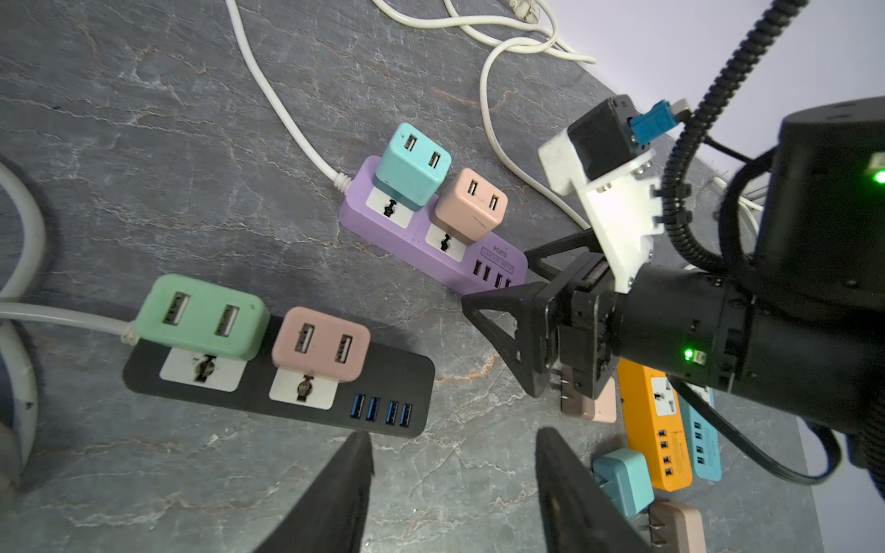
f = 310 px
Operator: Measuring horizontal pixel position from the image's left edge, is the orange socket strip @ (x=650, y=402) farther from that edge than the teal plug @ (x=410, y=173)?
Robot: Yes
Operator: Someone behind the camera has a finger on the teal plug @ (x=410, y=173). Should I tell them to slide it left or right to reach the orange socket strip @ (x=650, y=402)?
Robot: Right
